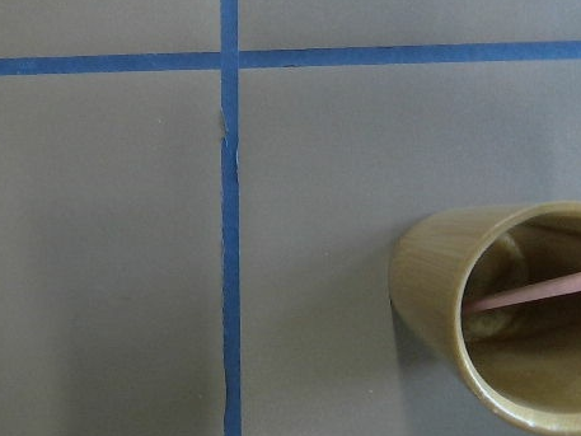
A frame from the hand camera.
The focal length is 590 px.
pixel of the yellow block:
not in frame
tan bamboo cup visible:
true
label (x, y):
label not visible
